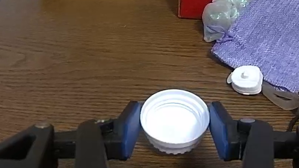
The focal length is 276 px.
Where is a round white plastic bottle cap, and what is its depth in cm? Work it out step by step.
Pixel: (175, 122)
Edge pixels: (143, 104), (203, 136)
Apparent size = √((203 − 143)² + (136 − 104)²) = 68 px
Actual size ≈ 3.7 cm
Depth = focal length × actual size / apparent size = 276 × 3.7 / 68 = 15.0 cm
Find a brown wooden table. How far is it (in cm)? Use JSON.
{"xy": [56, 43], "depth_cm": 26.5}
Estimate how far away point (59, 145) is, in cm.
9.1
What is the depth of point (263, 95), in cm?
22.6
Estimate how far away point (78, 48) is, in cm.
26.2
